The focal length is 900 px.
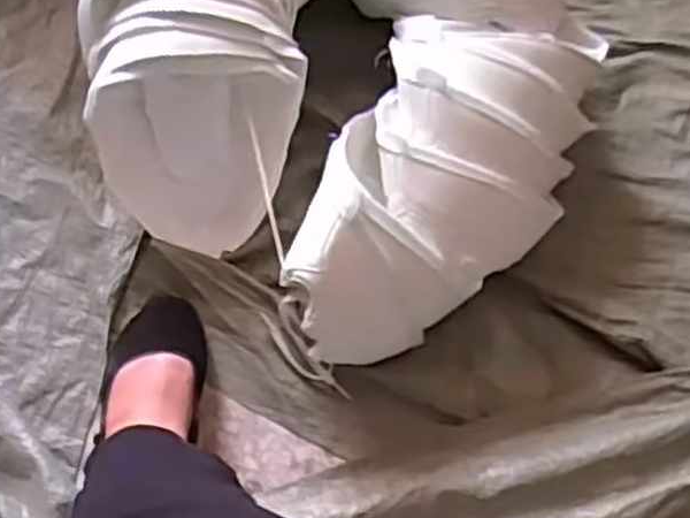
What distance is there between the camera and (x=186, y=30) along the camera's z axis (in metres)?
0.839

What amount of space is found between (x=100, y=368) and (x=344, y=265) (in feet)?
0.840

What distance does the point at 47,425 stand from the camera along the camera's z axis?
2.602 feet

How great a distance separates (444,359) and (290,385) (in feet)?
0.471

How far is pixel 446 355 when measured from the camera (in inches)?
33.90

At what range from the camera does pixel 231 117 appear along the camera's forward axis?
2.894 ft

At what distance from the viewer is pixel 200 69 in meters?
0.862

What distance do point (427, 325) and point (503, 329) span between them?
0.244ft

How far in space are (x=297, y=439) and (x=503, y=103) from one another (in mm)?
350

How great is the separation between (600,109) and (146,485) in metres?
0.691

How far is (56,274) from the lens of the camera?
873mm

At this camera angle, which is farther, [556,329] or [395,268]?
[556,329]

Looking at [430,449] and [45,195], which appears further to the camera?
[45,195]

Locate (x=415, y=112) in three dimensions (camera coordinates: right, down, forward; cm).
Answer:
(5.6, -12.6, 83.1)

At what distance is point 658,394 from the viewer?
859mm

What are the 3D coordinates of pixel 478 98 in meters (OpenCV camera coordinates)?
(0.111, -0.138, 0.848)

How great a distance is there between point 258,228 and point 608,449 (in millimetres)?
374

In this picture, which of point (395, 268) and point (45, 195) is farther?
point (45, 195)

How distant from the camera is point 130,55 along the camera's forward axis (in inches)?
32.94

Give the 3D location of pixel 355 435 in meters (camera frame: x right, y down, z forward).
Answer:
(0.008, 0.161, 0.821)

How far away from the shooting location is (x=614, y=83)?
1.036 metres
